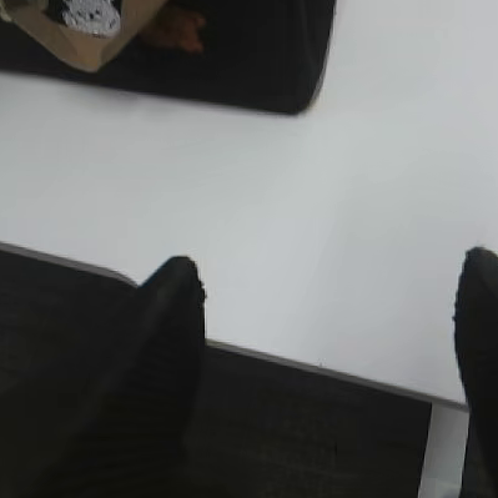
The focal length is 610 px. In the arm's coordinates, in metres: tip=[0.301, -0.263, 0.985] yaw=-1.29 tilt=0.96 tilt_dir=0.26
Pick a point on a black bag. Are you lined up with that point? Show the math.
Black bag: pixel (251, 10)
Where the gripper would land, going straight down: (311, 446)
Error right in the picture ≈ -0.036 m
Error up in the picture ≈ 0.209 m
Picture right, in the arm's axes = (cos(yaw), sin(yaw)) = (cos(-1.29), sin(-1.29)) = (0.277, -0.961)
Picture up, in the arm's axes = (-sin(yaw), cos(yaw)) = (0.961, 0.277)
Move = error right × picture right + error up × picture up = -0.036 × (0.277, -0.961) + 0.209 × (0.961, 0.277) = (0.191, 0.092) m
Goal = tip + move = (0.301, -0.263) + (0.191, 0.092) = (0.492, -0.171) m
Length of the move = √(0.191² + 0.092²) = 0.212 m
Lined up (within 0.02 m)? 0.212 ≥ 0.02, so no
